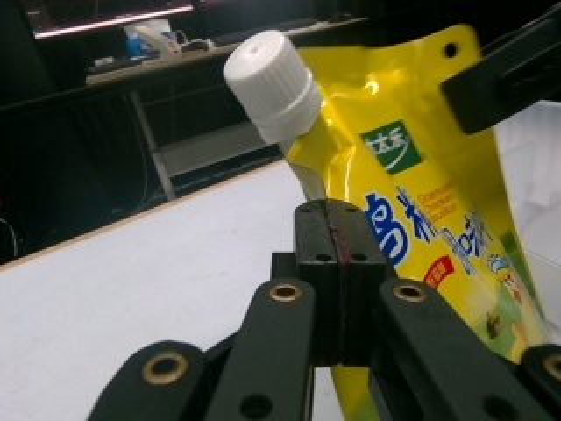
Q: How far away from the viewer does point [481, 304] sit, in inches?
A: 5 inches
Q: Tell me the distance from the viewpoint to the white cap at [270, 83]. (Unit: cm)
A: 9 centimeters
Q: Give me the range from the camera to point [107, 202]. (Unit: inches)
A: 65 inches
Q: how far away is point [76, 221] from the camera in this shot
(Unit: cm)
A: 169 centimeters
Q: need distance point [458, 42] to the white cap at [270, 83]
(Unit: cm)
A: 11 centimeters
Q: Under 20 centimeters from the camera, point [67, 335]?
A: no
